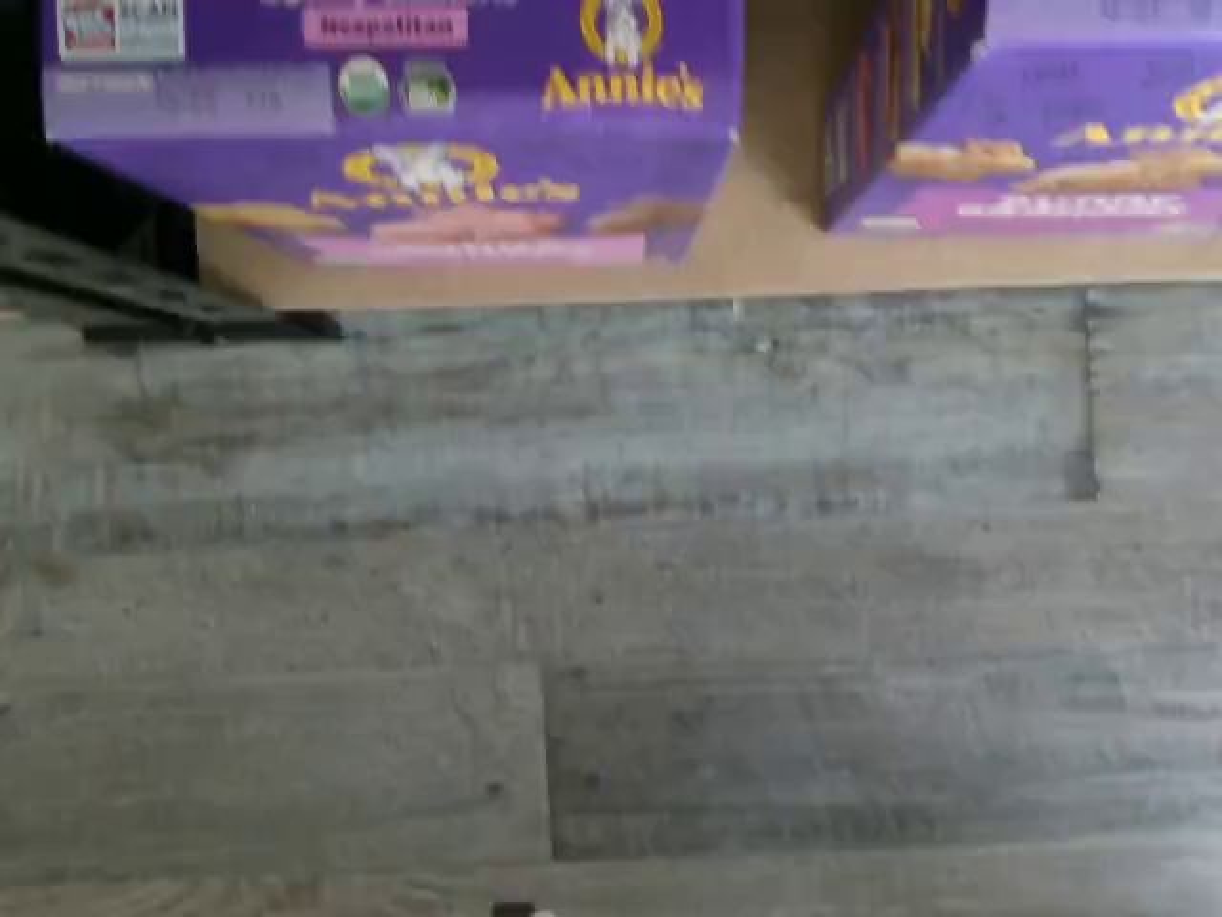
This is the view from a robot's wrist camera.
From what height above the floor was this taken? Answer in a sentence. The camera is 49.7 cm above the floor.
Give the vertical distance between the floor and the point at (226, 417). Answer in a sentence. Measured up from the floor, the point at (226, 417) is at 0.0 cm.
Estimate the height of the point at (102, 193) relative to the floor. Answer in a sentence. Relative to the floor, the height of the point at (102, 193) is 14.2 cm.
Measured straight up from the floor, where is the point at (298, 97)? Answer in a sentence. Measured up from the floor, the point at (298, 97) is at 27.4 cm.
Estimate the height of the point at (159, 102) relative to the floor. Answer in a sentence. Relative to the floor, the height of the point at (159, 102) is 27.5 cm.
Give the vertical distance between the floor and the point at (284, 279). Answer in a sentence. The point at (284, 279) is 7.5 cm above the floor.
